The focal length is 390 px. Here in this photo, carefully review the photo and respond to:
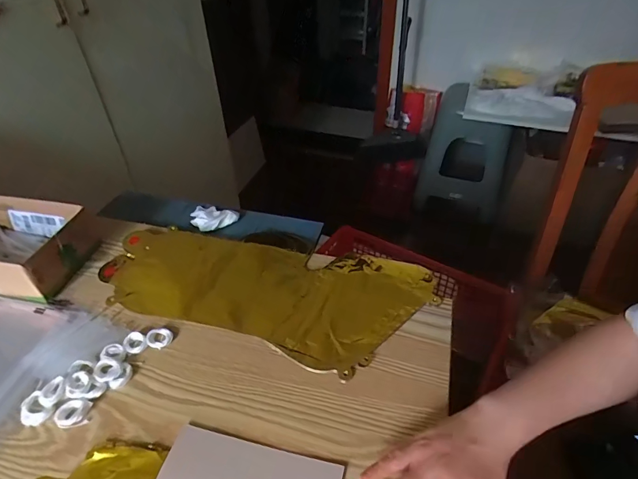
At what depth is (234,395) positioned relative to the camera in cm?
42.4

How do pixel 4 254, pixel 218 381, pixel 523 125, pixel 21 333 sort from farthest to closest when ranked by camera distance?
pixel 523 125, pixel 4 254, pixel 21 333, pixel 218 381

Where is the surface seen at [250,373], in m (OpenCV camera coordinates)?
(-0.077, 0.151, 0.443)

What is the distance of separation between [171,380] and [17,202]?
399 mm

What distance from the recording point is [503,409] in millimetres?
361

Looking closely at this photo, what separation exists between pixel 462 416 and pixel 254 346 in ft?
0.777

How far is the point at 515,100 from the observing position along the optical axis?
5.979 ft

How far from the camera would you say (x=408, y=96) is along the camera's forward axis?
2130 mm

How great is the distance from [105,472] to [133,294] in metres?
0.229

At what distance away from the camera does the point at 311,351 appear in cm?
45.8

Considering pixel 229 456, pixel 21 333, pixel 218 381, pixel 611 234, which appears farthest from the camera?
pixel 611 234

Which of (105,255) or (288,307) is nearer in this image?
(288,307)

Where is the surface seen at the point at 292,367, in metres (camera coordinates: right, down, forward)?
(-0.030, 0.145, 0.444)

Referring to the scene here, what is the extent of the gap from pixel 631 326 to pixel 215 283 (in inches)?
18.57

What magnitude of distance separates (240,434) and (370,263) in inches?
11.13

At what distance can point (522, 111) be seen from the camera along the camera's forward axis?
1.780 metres

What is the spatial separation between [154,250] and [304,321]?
264 mm

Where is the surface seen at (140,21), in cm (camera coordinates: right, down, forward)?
(-47.2, -57.7, 103.6)

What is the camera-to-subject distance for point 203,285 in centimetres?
54.1

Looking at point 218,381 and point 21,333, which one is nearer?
point 218,381

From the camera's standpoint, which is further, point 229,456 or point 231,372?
point 231,372

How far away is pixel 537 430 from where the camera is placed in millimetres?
356

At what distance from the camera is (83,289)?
548 mm
